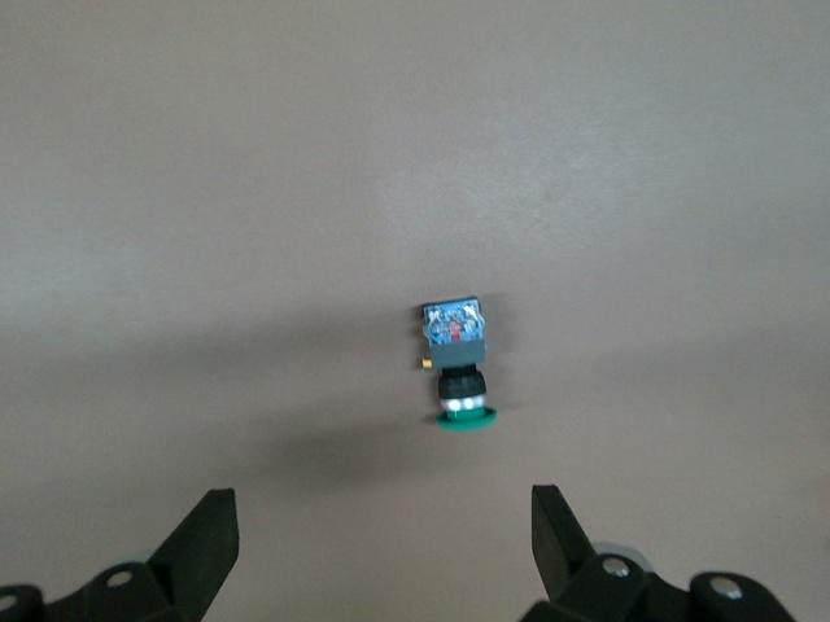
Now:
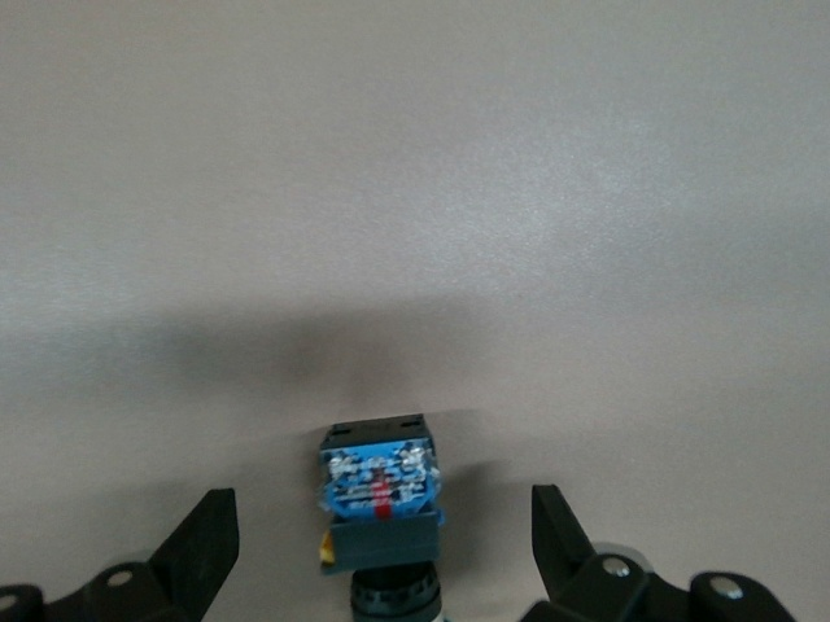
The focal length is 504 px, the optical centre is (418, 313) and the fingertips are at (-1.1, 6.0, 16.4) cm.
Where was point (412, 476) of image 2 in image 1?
[470, 320]
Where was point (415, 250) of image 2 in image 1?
[466, 206]
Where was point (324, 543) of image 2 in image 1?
[425, 357]
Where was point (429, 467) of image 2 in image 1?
[479, 315]
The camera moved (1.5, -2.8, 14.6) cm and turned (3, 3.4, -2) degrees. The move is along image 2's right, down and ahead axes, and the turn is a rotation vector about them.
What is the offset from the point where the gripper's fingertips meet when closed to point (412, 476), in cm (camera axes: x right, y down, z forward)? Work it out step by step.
Same point in image 1: (470, 320)
Lens distortion: small
Corrected for the turn = (470, 320) rotated by (-3, -3.4, 2) degrees = (439, 348)
Shift in y = 348 - 476 = -128 px
Pixels from centre = 348 - 313 = 35 px
Depth = (focal length · move down - pixels from centre · move ahead) / shift = (504 · (-2.8) - 35 · 14.6) / (-128) = (-1411.2 - 511) / (-128) = -1922.2 / (-128) = 15.0 cm
Right of the camera = (x - centre x) · depth / focal length = (412 - 418) · 15.0 / 504 = -0.2 cm
Down from the camera = (y - centre y) · depth / focal length = (476 - 313) · 15.0 / 504 = 4.9 cm
From the fingertips = (right, down, depth) - fingertips = (-0.2, 4.9, 15.0) - (-1.1, 6.0, 16.4) = (0.9, -1.1, -1.4) cm
Between the fingers? maybe
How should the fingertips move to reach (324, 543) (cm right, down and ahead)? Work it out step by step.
Same point in image 1: (425, 357)
Lens distortion: small
Corrected for the turn = (425, 357) rotated by (-3, -3.4, 2) degrees = (393, 383)
Shift in y = 383 - 543 = -160 px
Pixels from centre = 383 - 313 = 70 px
Depth = (focal length · move down - pixels from centre · move ahead) / shift = (504 · (-2.8) - 70 · 14.6) / (-160) = (-1411.2 - 1022) / (-160) = -2433.2 / (-160) = 15.2 cm
Right of the camera = (x - centre x) · depth / focal length = (324 - 418) · 15.2 / 504 = -2.8 cm
Down from the camera = (y - centre y) · depth / focal length = (543 - 313) · 15.2 / 504 = 6.9 cm
From the fingertips = (right, down, depth) - fingertips = (-2.8, 6.9, 15.2) - (-1.1, 6.0, 16.4) = (-1.7, 0.9, -1.2) cm
Between the fingers? yes
